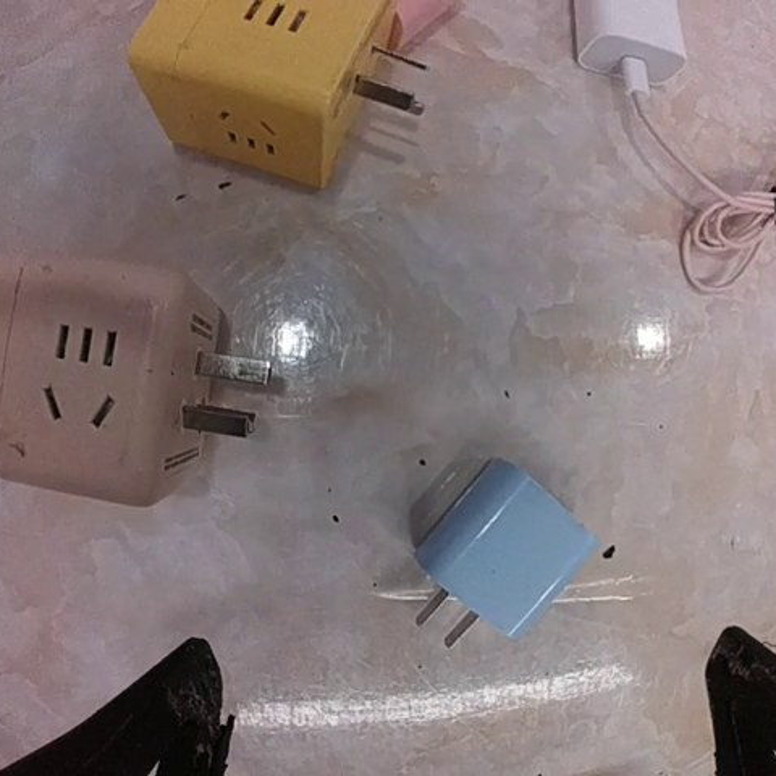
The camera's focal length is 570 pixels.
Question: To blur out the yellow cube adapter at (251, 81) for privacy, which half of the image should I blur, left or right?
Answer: left

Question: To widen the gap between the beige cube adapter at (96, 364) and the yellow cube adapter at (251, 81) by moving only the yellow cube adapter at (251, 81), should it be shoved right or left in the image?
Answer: right

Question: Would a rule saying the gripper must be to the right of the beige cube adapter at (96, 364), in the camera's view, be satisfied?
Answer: yes

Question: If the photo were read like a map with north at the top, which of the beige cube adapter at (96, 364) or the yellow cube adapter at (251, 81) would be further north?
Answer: the yellow cube adapter

